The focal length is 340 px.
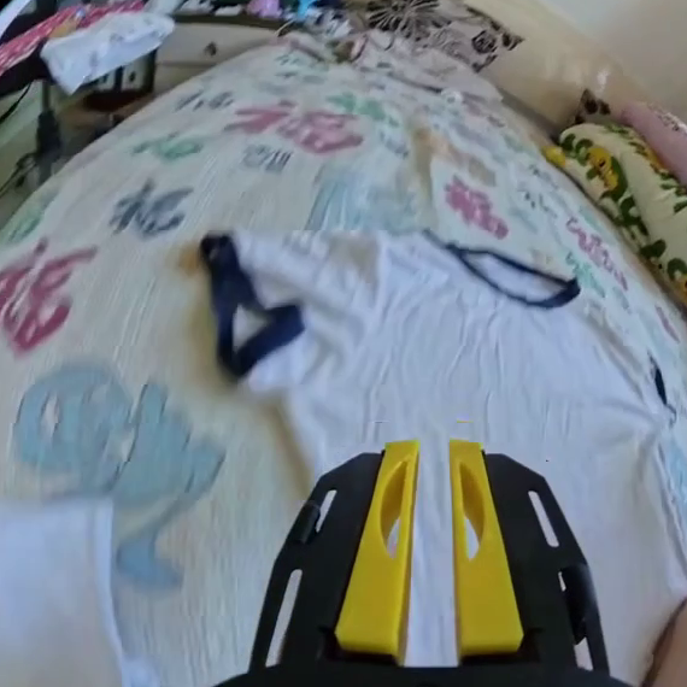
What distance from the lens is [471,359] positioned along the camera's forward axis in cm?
31.7

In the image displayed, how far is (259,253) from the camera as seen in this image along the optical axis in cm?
30.4

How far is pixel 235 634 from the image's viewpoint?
0.491 ft

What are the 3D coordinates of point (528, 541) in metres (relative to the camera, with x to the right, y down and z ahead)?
(0.043, 0.046, 0.062)

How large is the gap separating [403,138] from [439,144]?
8.1 centimetres

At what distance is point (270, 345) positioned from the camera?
245mm

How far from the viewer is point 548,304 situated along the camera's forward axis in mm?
425

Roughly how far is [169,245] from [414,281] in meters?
0.243

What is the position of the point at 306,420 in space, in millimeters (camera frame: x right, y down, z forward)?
(-27, 53, 241)

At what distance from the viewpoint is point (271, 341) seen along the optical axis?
24.6 cm

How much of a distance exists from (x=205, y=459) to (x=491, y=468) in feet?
0.608

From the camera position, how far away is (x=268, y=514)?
199mm

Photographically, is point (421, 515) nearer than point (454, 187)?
Yes

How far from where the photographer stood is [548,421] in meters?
0.299

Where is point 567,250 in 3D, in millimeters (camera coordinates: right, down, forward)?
(421, -211, 572)

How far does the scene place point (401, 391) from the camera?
274mm

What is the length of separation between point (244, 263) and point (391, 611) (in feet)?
0.905

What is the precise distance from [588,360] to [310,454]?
395mm

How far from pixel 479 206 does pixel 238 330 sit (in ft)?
1.508

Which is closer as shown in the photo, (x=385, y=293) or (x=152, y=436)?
(x=152, y=436)

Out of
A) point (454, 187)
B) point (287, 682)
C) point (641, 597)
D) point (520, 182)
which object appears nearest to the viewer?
point (287, 682)

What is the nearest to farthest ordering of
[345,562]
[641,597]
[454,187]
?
[345,562]
[641,597]
[454,187]

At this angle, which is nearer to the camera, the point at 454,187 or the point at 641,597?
the point at 641,597
